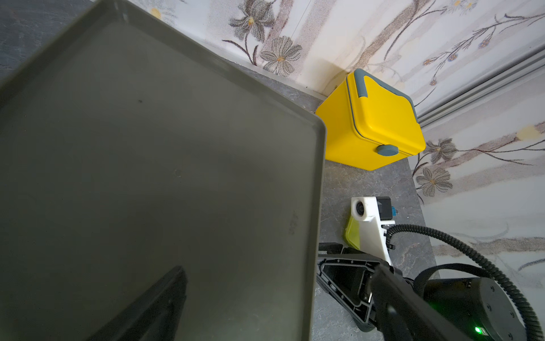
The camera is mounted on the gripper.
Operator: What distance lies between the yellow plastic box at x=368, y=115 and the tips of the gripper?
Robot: The fingertips are 36.5 centimetres from the yellow plastic box at x=368, y=115.
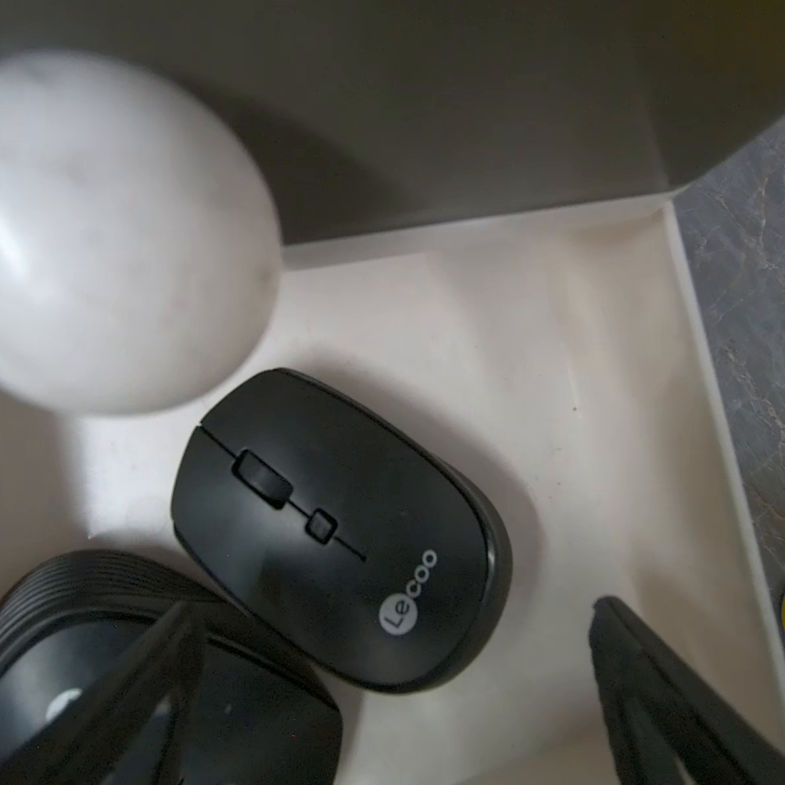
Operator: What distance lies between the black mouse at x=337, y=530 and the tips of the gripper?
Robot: The fingertips are 2.6 centimetres from the black mouse at x=337, y=530.
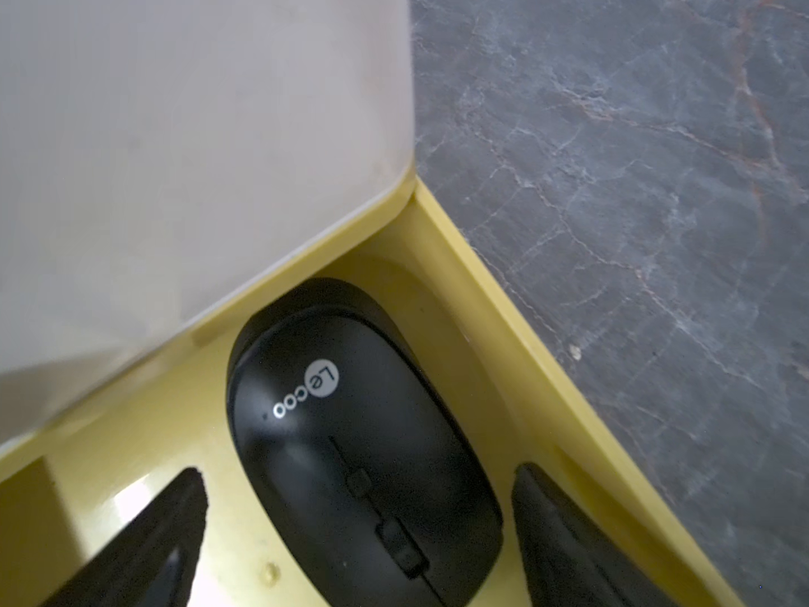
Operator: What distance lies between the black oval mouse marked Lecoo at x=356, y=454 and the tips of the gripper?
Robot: The fingertips are 0.9 centimetres from the black oval mouse marked Lecoo at x=356, y=454.
